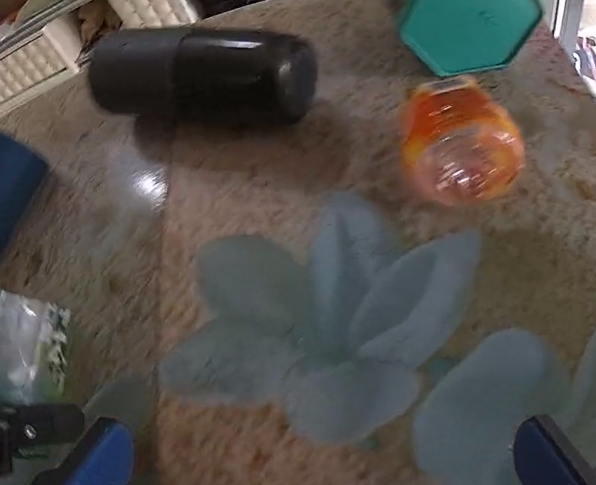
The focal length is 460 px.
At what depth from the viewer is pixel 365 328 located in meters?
0.25

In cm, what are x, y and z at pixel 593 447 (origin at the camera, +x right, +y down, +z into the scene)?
(15.2, 10.2, 18.1)

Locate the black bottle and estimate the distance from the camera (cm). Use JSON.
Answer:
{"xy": [203, 78], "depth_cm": 29.4}

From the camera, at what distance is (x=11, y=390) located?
0.637ft

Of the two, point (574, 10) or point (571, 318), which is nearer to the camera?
point (571, 318)

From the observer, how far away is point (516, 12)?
26.5 cm

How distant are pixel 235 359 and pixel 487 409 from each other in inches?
5.63

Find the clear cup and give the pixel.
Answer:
(5, 342)

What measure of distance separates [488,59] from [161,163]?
265 millimetres

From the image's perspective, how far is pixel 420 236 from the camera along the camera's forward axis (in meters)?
0.26

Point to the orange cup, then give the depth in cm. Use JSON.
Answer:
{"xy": [460, 140], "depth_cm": 21.9}

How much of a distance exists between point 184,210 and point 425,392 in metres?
0.20

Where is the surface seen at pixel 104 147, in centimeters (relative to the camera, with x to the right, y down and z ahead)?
(-17.7, -8.9, 38.6)

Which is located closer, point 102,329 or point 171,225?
point 102,329

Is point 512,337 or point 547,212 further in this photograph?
point 547,212

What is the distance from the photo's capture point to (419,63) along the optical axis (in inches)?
13.05

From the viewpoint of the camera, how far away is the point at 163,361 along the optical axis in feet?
0.88

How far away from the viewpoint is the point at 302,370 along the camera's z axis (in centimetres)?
24.5

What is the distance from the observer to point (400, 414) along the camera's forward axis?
0.22 meters

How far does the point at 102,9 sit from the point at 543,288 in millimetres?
2117
